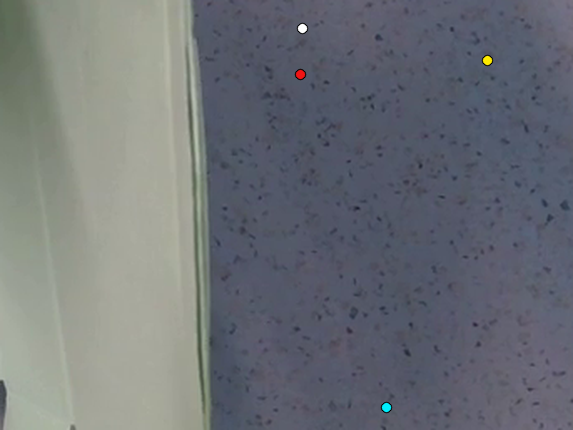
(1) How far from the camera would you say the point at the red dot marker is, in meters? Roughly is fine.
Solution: approx. 0.29 m
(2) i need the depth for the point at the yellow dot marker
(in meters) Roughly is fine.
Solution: approx. 0.31 m
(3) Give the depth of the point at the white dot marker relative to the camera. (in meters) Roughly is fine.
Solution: approx. 0.30 m
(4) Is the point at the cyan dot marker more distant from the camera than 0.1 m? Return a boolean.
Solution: true
